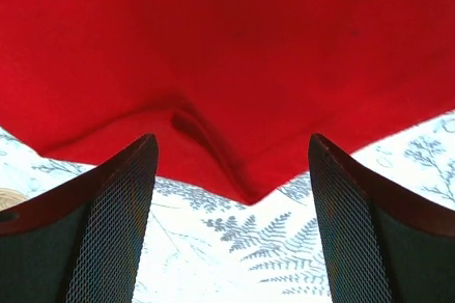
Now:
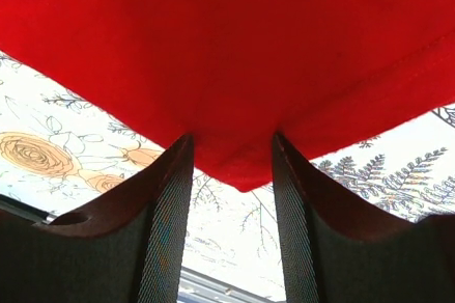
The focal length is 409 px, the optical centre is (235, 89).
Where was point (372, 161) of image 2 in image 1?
[248, 219]
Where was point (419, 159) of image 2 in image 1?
[276, 219]
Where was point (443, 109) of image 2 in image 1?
[282, 187]
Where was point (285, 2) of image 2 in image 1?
[187, 124]
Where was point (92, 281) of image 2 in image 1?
on the gripper
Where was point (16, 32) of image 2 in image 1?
[26, 126]
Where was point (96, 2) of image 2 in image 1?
[81, 115]
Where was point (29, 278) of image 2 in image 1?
on the gripper
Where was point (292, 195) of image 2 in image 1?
on the gripper
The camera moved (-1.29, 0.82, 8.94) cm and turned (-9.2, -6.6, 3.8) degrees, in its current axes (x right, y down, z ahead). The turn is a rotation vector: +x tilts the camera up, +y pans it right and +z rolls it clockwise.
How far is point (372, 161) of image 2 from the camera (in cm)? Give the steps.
In image 1: (248, 219)
Lens distortion: small
Without the rotation = (248, 219) rotated by (9.2, 6.6, -3.8) degrees = (301, 148)
Disparity in x = 301 - 372 = -71 px
Pixels from centre = 301 - 235 = 66 px
Depth = (focal length * move right - pixels from centre * move ahead) / disparity = (409 * (-1.29) - 66 * 8.94) / (-71) = (-527.61 - 590.04) / (-71) = -1117.65 / (-71) = 15.7 cm
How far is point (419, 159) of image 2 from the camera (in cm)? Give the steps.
In image 1: (276, 219)
Lens distortion: small
Without the rotation = (276, 219) rotated by (9.2, 6.6, -3.8) degrees = (328, 147)
Disparity in x = 328 - 419 = -91 px
Pixels from centre = 328 - 235 = 93 px
Depth = (focal length * move right - pixels from centre * move ahead) / disparity = (409 * (-1.29) - 93 * 8.94) / (-91) = (-527.61 - 831.42) / (-91) = -1359.03 / (-91) = 14.9 cm
